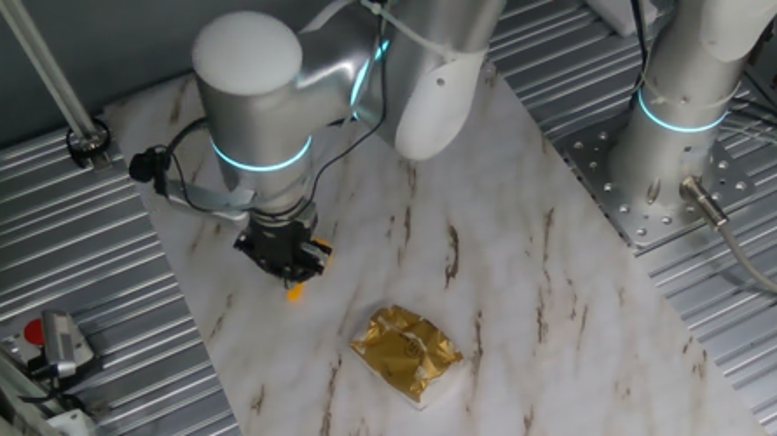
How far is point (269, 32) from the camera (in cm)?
68.8
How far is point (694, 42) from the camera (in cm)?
96.2
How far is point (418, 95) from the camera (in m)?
0.749
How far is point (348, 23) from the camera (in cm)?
76.6
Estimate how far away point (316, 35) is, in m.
0.742
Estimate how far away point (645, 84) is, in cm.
108.1
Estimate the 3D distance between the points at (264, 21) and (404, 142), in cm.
16.5
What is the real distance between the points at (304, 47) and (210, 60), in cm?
8.6
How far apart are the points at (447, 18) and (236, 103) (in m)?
0.204
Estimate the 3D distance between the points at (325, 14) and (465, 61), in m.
0.145
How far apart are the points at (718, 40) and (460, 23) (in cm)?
38.2
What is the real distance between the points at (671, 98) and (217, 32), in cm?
59.9
